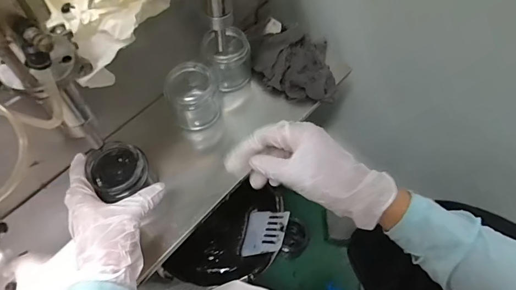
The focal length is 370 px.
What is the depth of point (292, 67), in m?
0.486
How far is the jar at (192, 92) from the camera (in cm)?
48.7
